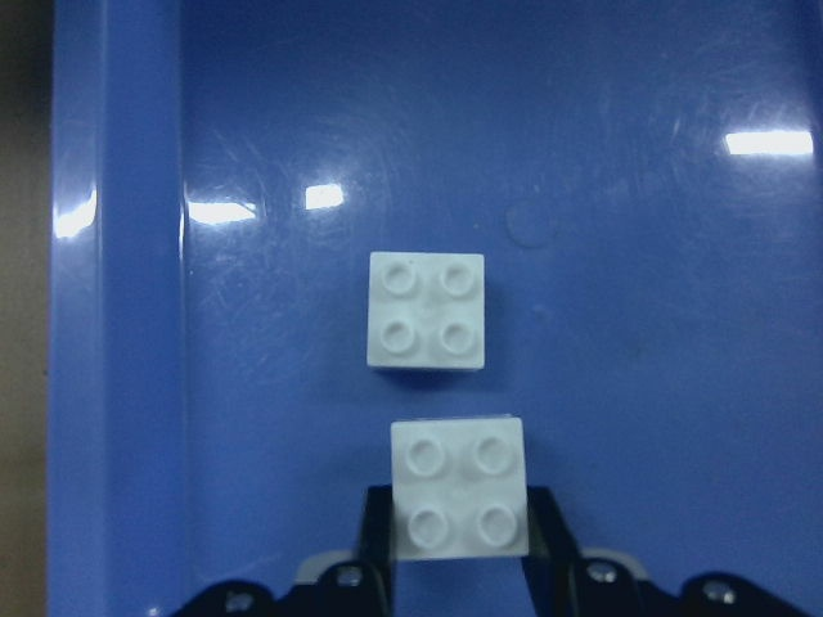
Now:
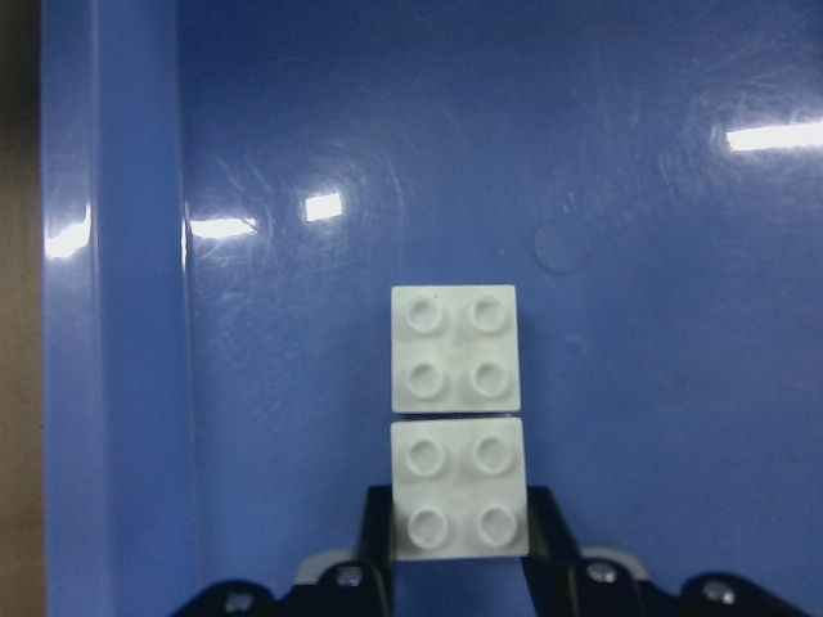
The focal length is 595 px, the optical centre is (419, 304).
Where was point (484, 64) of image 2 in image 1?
[466, 52]
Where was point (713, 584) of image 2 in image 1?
on the gripper
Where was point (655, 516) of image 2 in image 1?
[607, 471]
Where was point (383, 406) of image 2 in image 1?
[361, 362]
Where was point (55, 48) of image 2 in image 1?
[68, 22]
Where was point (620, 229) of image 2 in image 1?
[586, 209]
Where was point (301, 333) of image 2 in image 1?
[287, 295]
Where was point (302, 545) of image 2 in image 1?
[282, 488]
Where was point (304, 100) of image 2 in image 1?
[297, 80]
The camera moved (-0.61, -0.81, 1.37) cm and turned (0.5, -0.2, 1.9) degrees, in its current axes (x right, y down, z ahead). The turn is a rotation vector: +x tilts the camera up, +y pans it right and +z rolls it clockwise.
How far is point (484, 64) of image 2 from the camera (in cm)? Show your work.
Match in image 1: (466, 52)
Lens distortion: small
With the camera's turn undone = (466, 52) rotated by (-0.5, 0.2, -1.9) degrees = (460, 57)
Disparity in x = 460 - 484 = -24 px
Pixels from centre = 460 - 419 = 41 px
Depth = (focal length * move right - pixels from centre * move ahead) / disparity = (595 * (-0.61) - 41 * 1.37) / (-24) = (-362.95 - 56.17) / (-24) = -419.12 / (-24) = 17.5 cm
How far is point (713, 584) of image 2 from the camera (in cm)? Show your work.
Match in image 1: it moves with the camera, so can't triangulate
Depth: about 10.6 cm
